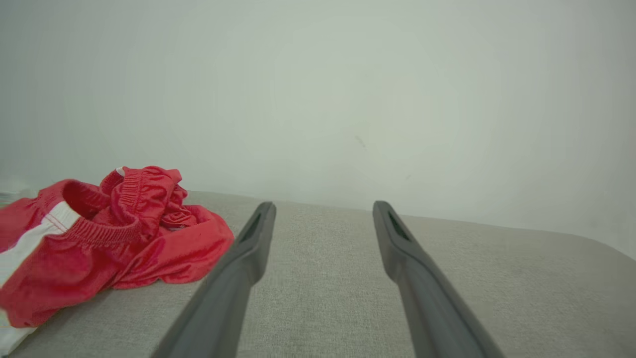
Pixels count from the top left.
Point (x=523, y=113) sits 0.634 m from the camera.
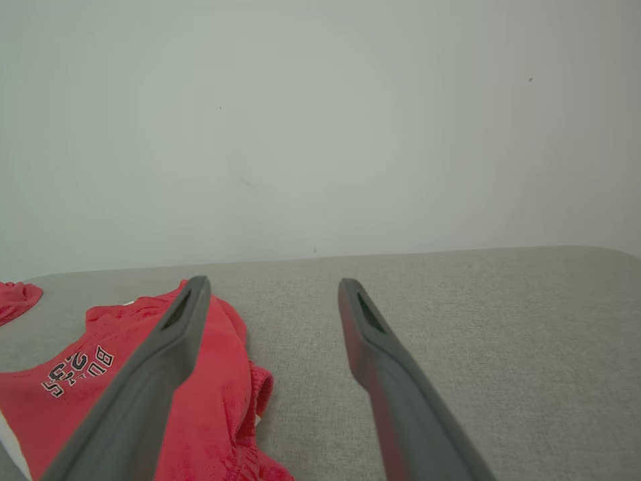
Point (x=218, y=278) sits 0.447 m from the camera.
